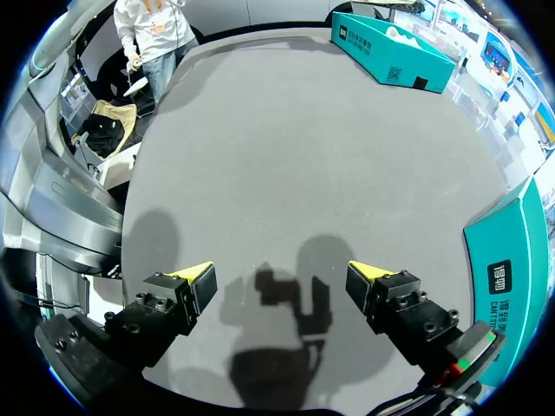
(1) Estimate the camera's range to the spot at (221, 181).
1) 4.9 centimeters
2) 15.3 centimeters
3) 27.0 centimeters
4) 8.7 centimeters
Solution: 3)
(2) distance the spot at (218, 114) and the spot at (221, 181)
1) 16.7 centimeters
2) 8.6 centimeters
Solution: 1)
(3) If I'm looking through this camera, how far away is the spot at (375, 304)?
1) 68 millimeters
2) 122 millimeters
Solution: 1)
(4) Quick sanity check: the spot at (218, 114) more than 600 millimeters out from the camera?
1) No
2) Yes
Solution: 1)
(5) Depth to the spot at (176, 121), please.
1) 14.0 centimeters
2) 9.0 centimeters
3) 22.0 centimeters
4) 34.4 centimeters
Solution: 4)
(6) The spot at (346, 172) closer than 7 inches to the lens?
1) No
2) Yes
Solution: 1)
